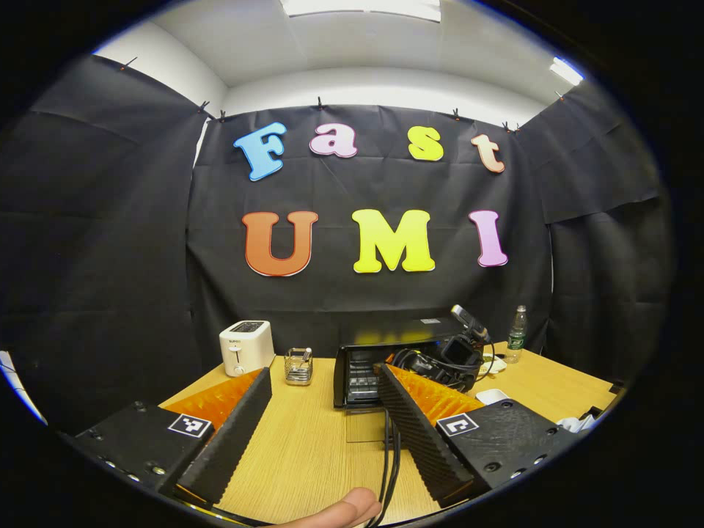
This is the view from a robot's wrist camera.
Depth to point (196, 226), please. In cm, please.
Estimated at 80.5cm.

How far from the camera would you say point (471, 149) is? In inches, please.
Approximately 37.6in.

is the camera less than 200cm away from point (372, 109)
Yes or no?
yes

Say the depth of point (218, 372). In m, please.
The depth is 0.556m.

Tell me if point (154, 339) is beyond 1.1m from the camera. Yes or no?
no

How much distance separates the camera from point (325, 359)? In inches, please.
Roughly 29.2in from the viewpoint.

